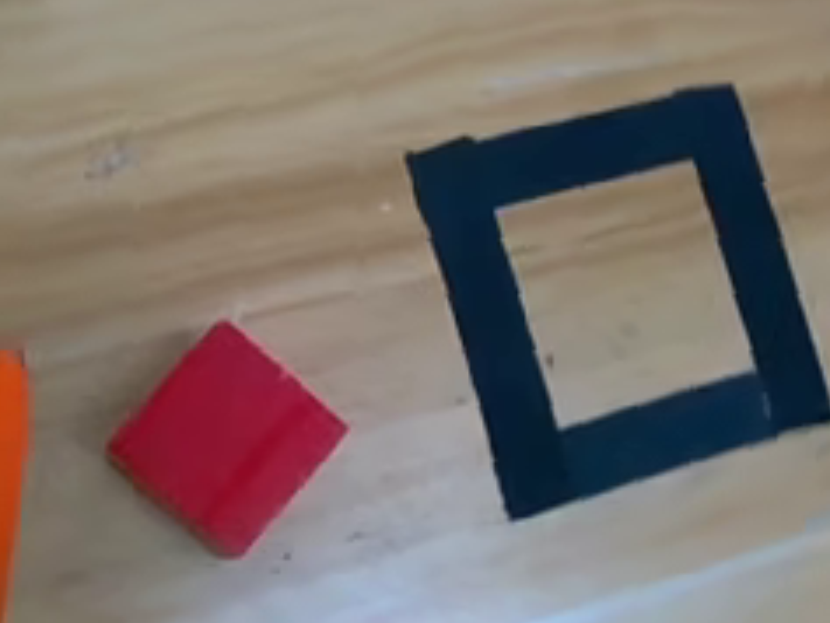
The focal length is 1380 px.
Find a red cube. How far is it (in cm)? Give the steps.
Pixel: (229, 435)
Endpoints: (168, 508), (284, 372)
Size in the image = sqrt((284 - 168)**2 + (508 - 372)**2) = 179 px
True size ~ 4.1 cm
Depth = focal length * true size / size in the image = 1380 * 4.1 / 179 = 31.6 cm
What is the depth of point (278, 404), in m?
0.319
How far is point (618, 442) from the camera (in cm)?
37.7
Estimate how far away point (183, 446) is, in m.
0.314
